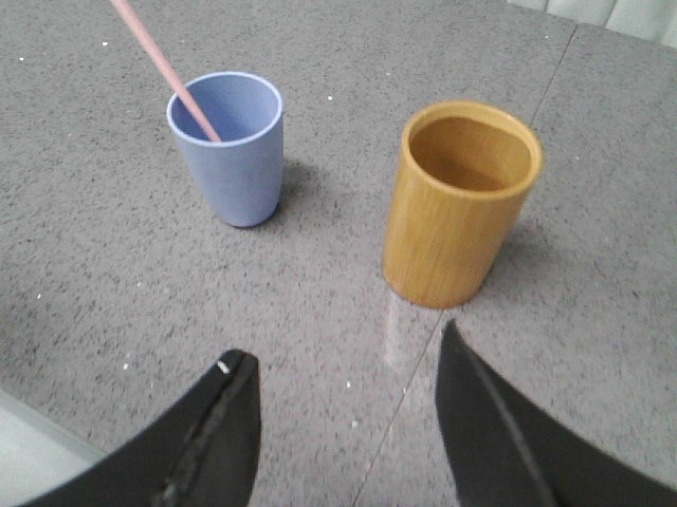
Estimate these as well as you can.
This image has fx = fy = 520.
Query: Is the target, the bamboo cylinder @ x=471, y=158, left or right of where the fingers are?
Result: Right, no doubt.
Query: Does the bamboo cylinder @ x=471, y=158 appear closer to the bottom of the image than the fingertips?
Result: No.
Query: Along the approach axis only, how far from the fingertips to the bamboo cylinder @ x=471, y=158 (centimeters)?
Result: Close to 25.1 cm.
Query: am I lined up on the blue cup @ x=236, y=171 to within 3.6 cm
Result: no
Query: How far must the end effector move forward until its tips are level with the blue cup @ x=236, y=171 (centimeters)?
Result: 25.6 cm ahead.
